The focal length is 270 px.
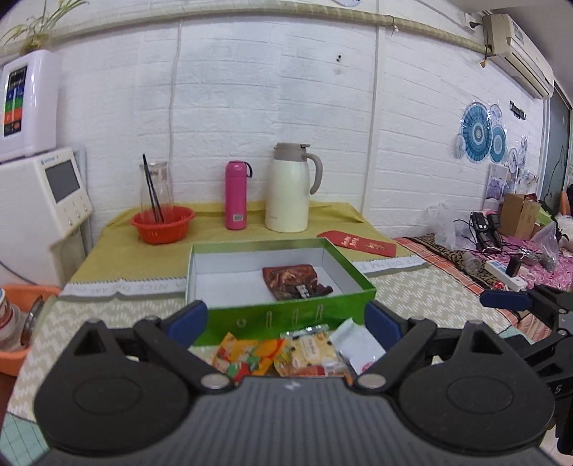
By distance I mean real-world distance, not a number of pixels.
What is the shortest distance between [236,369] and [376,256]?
0.482 m

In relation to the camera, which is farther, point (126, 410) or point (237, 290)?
point (237, 290)

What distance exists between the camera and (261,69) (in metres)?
0.690

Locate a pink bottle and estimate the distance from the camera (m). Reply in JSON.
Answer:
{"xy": [236, 195], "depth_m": 0.740}

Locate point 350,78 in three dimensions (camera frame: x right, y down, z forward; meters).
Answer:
(0.189, -0.547, 0.781)

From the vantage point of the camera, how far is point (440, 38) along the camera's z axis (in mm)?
764

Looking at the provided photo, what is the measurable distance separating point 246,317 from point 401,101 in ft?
3.100

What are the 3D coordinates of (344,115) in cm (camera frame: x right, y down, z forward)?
(16.6, -41.7, 82.7)

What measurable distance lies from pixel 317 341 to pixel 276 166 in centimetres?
53.3

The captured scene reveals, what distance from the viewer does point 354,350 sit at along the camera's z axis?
32.9 cm

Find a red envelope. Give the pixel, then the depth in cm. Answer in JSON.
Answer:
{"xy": [358, 243], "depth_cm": 73.2}

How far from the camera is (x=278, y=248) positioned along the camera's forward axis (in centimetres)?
54.4

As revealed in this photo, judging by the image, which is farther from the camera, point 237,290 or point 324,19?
point 324,19

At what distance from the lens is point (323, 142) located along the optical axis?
33.18 inches

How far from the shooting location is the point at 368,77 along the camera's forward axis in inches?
31.35

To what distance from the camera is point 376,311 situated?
0.412 feet

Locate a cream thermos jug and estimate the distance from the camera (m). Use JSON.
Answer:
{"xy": [292, 188], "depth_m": 0.745}

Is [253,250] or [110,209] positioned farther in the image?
[110,209]

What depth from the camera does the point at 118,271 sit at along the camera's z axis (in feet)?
1.579

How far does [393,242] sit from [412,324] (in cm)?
70.4

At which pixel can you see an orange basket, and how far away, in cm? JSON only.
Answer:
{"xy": [163, 228], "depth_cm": 59.5}

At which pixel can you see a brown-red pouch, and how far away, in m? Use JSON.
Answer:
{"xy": [294, 281], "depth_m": 0.504}

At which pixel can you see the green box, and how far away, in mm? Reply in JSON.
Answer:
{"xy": [287, 313], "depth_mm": 352}
